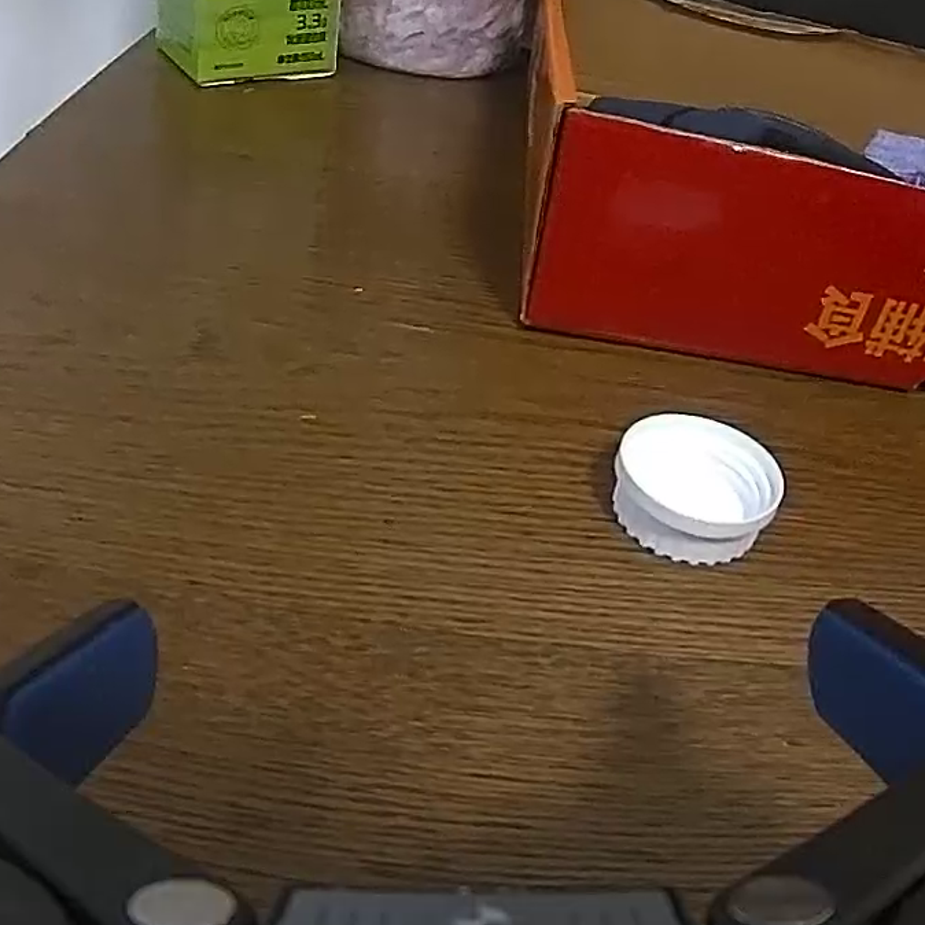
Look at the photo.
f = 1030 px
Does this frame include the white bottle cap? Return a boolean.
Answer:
True
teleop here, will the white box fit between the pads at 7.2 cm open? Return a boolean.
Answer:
This photo doesn't show any white box.
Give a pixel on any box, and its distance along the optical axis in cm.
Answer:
(x=876, y=279), 28.9 cm
